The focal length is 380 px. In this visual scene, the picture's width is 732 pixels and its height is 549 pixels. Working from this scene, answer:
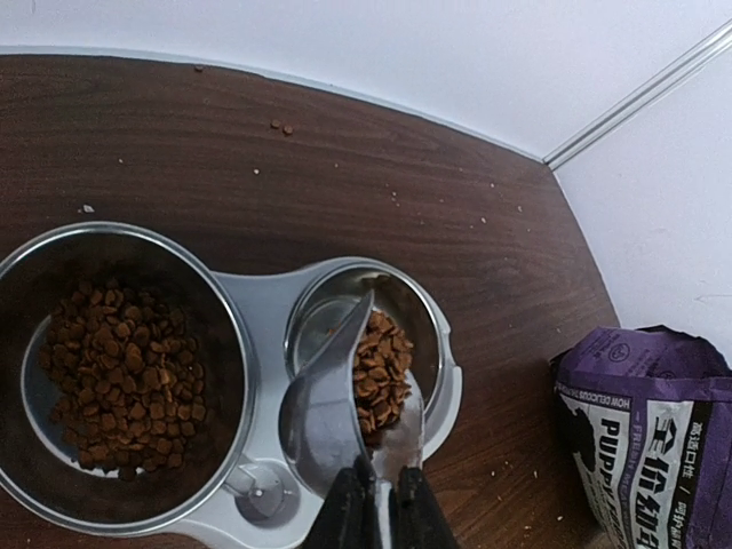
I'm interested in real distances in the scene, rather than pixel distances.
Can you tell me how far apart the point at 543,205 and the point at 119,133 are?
1.968ft

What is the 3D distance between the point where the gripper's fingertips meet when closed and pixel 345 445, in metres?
0.014

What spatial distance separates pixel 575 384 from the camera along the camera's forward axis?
1.063 feet

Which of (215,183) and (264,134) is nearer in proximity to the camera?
(215,183)

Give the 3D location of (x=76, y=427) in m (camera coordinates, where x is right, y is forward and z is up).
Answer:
(-0.144, 0.138, -0.067)

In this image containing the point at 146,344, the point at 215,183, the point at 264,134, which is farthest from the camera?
the point at 264,134

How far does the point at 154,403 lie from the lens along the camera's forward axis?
160mm

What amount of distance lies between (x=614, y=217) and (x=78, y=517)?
83.9 centimetres

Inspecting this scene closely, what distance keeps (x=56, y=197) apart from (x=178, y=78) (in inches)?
6.61

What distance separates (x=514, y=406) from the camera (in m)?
0.355

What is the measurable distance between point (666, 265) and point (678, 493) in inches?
21.98

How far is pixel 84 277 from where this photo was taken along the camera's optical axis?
0.160 meters

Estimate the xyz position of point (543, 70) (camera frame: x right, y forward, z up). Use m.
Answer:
(0.254, 0.482, 0.327)

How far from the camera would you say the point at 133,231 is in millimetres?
161

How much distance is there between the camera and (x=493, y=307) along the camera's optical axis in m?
0.398

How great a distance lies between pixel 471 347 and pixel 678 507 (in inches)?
9.11

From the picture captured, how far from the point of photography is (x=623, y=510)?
0.224 m

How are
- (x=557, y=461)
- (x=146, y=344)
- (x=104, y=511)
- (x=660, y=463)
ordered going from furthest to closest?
1. (x=557, y=461)
2. (x=660, y=463)
3. (x=146, y=344)
4. (x=104, y=511)

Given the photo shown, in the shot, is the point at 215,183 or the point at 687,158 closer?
the point at 215,183

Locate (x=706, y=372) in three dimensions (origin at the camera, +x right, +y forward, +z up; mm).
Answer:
(230, 196, -60)

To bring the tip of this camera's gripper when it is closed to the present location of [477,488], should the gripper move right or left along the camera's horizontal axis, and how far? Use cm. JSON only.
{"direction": "right", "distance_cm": 8.5}

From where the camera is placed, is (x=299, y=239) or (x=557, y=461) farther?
(x=557, y=461)

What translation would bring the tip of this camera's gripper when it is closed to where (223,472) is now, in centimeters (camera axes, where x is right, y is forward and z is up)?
(-6.7, 5.2, -2.8)

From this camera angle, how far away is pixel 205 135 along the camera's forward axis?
28.4cm

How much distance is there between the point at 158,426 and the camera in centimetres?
15.9

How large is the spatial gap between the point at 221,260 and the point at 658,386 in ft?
1.062

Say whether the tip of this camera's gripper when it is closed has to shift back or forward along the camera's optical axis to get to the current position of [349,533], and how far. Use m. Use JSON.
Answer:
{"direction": "back", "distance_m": 0.028}
